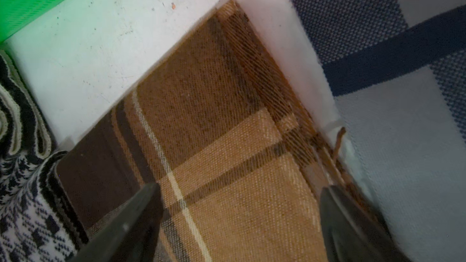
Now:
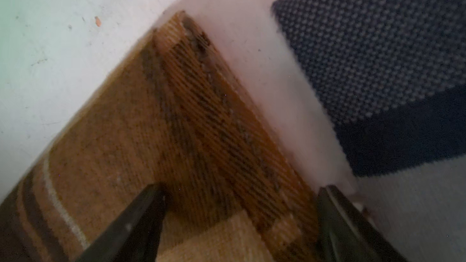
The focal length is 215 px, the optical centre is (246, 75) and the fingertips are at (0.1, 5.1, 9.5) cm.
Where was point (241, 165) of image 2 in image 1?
[265, 84]
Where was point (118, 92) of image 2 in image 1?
[192, 44]
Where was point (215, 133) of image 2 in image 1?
[251, 65]
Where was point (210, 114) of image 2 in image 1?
[249, 54]
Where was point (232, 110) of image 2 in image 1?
[262, 53]
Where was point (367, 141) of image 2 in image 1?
[340, 73]
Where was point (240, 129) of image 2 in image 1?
[266, 64]
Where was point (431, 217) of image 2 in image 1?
[375, 117]
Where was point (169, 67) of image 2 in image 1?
[226, 28]
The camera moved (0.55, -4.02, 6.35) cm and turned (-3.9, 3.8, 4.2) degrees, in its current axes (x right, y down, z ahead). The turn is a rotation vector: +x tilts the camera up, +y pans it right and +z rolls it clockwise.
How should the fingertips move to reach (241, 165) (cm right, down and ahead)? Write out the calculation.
In image 1: (265, 84)
Lens distortion: small
Without the rotation = (265, 84) rotated by (3.9, -3.8, -4.2) degrees = (251, 68)
Disparity in y = 68 - 165 = -97 px
Pixels from centre = 68 - 75 = -7 px
Depth = (focal length · move down - pixels from centre · move ahead) / disparity = (215 · (-4.02) - (-7) · 6.35) / (-97) = (-864.3 - (-44.45)) / (-97) = -819.85 / (-97) = 8.5 cm
Right of the camera ≈ -0.2 cm
Down from the camera ≈ 3.3 cm
Offset = (right, down, depth) - fingertips = (-0.2, 3.3, 8.5) - (0.1, 5.1, 9.5) = (-0.3, -1.8, -1.0) cm
Between the fingers? no
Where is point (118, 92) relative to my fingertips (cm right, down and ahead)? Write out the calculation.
In image 1: (192, 44)
Lens distortion: small
Without the rotation = (192, 44) rotated by (3.9, -3.8, -4.2) degrees = (173, 33)
Disparity in y = 33 - 92 = -59 px
Pixels from centre = 33 - 75 = -42 px
Depth = (focal length · move down - pixels from centre · move ahead) / disparity = (215 · (-4.02) - (-42) · 6.35) / (-59) = (-864.3 - (-266.7)) / (-59) = -597.6 / (-59) = 10.1 cm
Right of the camera = (x - centre x) · depth / focal length = (118 - 246) · 10.1 / 215 = -6.0 cm
Down from the camera = (y - centre y) · depth / focal length = (92 - 75) · 10.1 / 215 = 0.8 cm
Offset = (right, down, depth) - fingertips = (-6.0, 0.8, 10.1) - (0.1, 5.1, 9.5) = (-6.1, -4.3, 0.6) cm
Between the fingers? no
